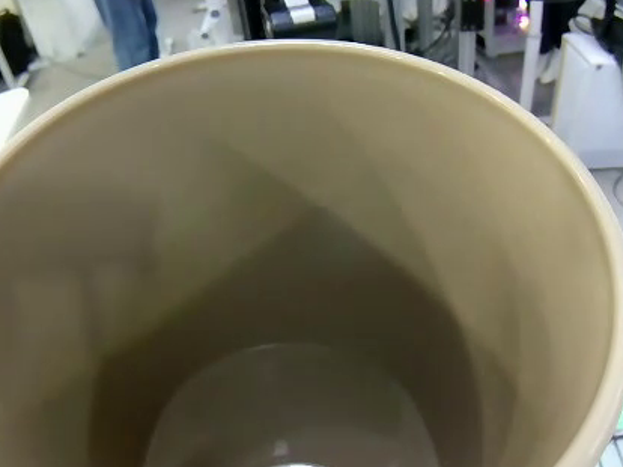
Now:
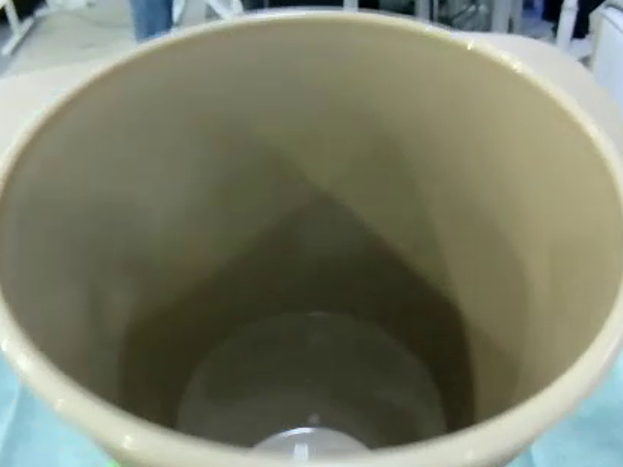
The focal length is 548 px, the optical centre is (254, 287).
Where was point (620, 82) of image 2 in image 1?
[585, 105]
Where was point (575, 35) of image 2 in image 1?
[543, 55]
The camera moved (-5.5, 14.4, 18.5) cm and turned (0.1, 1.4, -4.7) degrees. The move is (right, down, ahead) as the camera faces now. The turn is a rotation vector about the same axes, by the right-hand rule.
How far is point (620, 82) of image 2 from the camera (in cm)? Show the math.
In image 1: (585, 105)
Lens distortion: too large to triangulate
Depth by eye ~ 145.5 cm
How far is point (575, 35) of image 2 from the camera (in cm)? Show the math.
In image 1: (543, 55)
Lens distortion: too large to triangulate
Depth by eye ~ 177.0 cm
